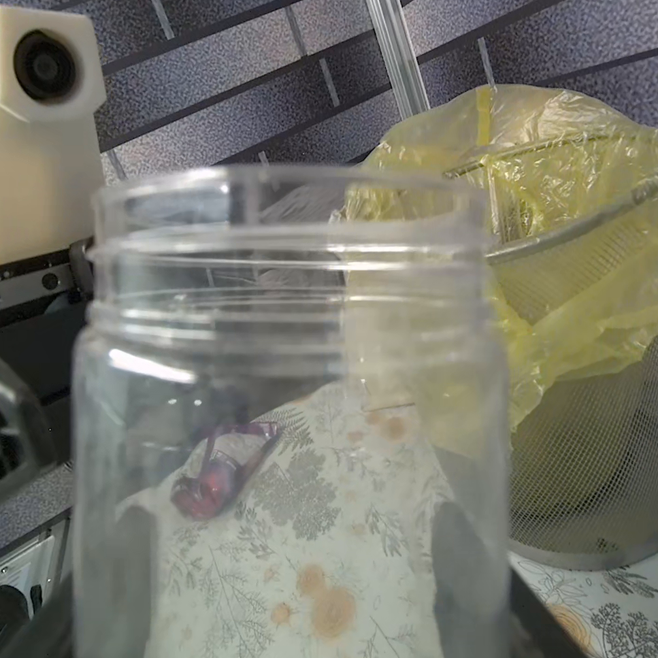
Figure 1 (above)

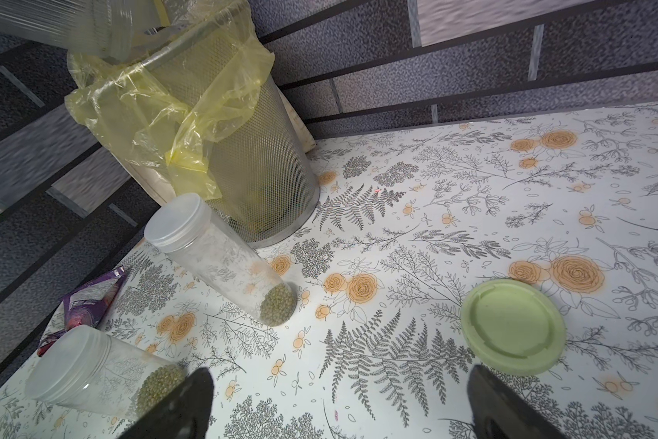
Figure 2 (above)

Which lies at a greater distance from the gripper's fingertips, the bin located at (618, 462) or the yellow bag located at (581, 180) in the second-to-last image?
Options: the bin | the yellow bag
the yellow bag

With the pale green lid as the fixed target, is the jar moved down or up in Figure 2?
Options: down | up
down

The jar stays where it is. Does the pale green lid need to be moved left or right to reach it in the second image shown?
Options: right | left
left

